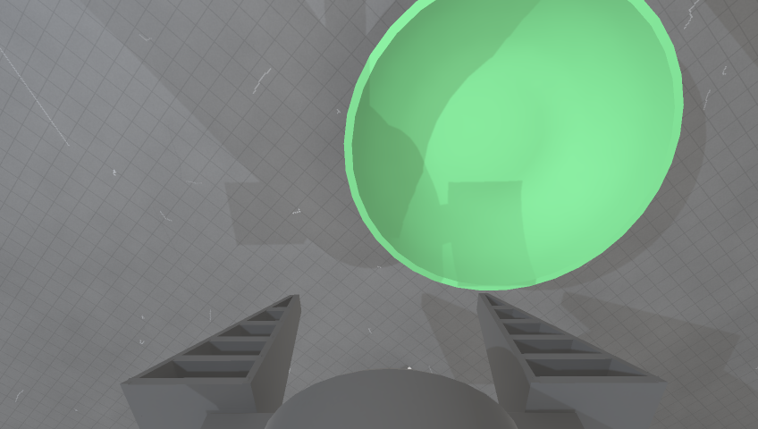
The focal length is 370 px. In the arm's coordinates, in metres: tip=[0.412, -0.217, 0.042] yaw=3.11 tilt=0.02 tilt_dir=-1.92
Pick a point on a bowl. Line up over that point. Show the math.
Bowl: at (511, 135)
Going straight down, the gripper lands at: (386, 233)
Gap right in the picture ≈ 0.057 m
Gap up in the picture ≈ 0.051 m
Picture right, in the arm's axes = (cos(yaw), sin(yaw)) = (cos(3.11), sin(3.11)) = (-1.000, 0.032)
Picture up, in the arm's axes = (-sin(yaw), cos(yaw)) = (-0.032, -1.000)
Move = gap right × picture right + gap up × picture up = 0.057 × (-1.000, 0.032) + 0.051 × (-0.032, -1.000) = (-0.059, -0.049) m
Goal = tip + move = (0.412, -0.217) + (-0.059, -0.049) = (0.353, -0.266) m
Distance to move = √((-0.059)² + (-0.049)²) = 0.077 m
Already lined up (within 0.02 m)? 0.077 ≥ 0.02, so no
